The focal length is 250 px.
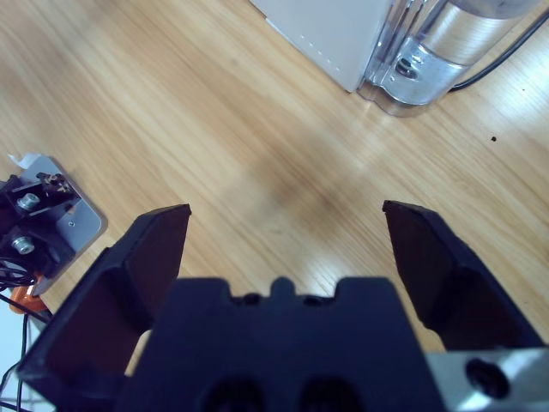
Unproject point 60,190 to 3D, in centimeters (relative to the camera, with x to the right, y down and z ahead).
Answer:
(-21.1, -2.6, 24.0)

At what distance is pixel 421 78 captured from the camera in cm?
20.0

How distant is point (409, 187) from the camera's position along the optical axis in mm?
248

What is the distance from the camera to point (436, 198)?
0.806 ft

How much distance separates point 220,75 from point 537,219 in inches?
13.61

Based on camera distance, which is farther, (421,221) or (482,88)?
(482,88)

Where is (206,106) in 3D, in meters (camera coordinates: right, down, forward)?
(-0.079, -0.117, 0.266)

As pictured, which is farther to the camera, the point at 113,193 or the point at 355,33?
the point at 113,193

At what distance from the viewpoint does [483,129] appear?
248mm

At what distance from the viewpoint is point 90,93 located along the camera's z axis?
0.275m

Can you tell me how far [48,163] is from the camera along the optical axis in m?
0.263

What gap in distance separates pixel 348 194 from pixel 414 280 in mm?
164

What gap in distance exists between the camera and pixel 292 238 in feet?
0.822

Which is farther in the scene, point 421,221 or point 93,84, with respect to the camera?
point 93,84

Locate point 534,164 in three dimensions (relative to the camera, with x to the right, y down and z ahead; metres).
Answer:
(0.247, -0.053, 0.242)

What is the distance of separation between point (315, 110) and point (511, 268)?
0.794 ft

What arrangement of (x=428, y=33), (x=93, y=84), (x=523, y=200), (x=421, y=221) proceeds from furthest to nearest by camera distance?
(x=93, y=84) > (x=523, y=200) > (x=428, y=33) > (x=421, y=221)

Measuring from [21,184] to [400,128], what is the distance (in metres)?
0.391

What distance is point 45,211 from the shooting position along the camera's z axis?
0.787ft

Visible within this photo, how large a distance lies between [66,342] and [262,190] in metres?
0.209

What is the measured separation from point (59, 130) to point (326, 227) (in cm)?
30.6

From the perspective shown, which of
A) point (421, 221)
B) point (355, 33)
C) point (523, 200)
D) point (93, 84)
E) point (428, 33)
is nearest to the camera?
point (421, 221)

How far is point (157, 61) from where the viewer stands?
0.273 metres
